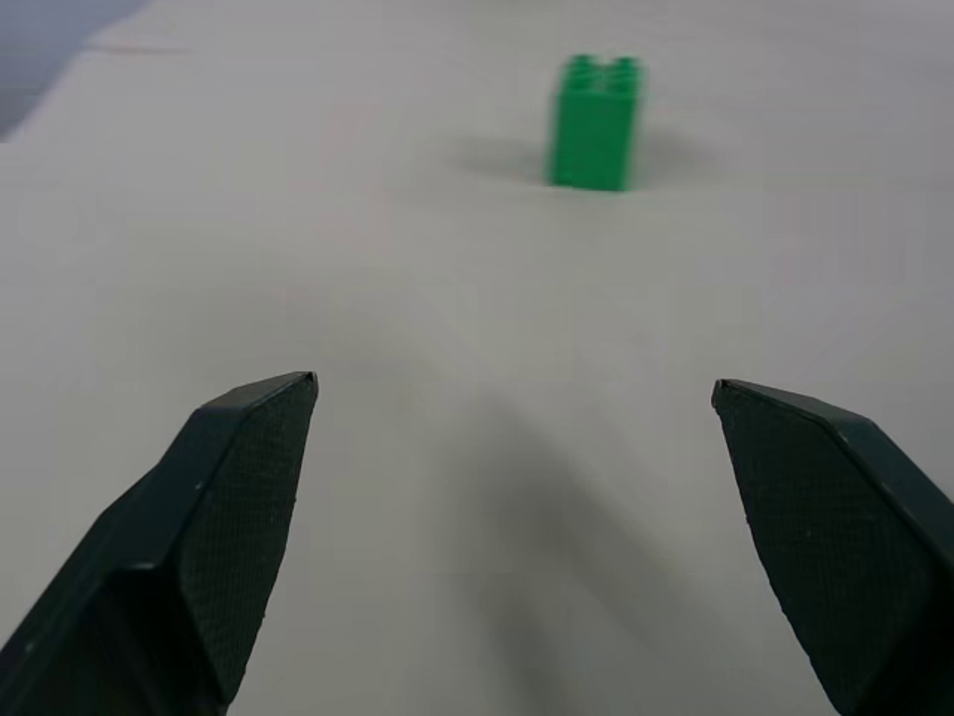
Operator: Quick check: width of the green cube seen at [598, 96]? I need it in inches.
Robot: ~1.2 in
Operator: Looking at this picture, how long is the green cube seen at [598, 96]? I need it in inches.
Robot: ~1.9 in
